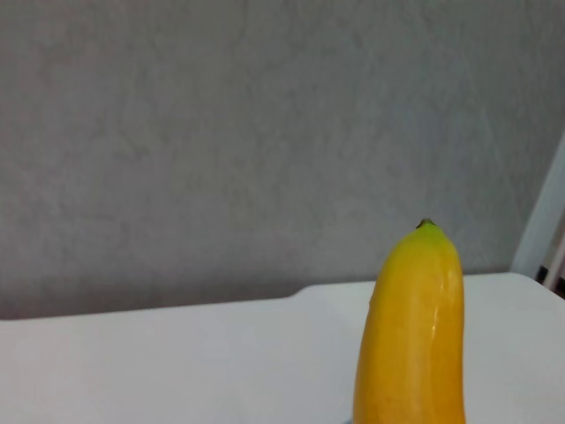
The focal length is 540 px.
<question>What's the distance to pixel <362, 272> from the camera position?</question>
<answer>~745mm</answer>
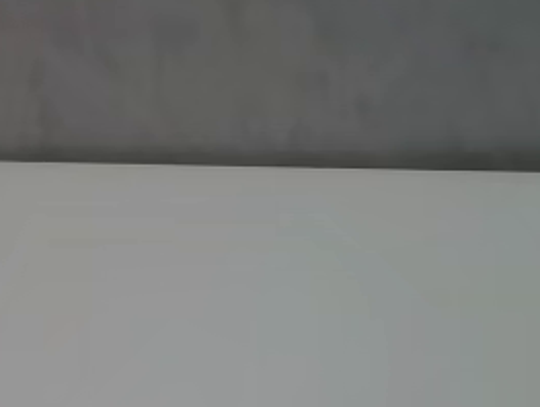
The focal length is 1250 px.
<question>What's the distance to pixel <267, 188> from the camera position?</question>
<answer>~556mm</answer>
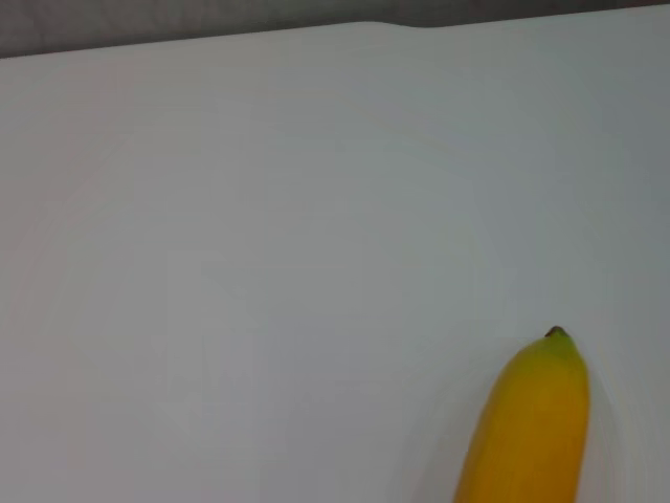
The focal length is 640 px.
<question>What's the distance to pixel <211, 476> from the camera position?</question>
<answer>~244mm</answer>
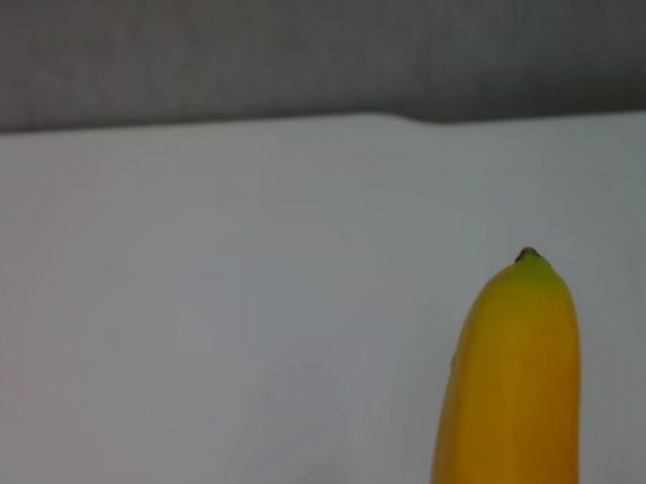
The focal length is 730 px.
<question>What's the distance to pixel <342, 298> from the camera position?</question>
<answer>~411mm</answer>
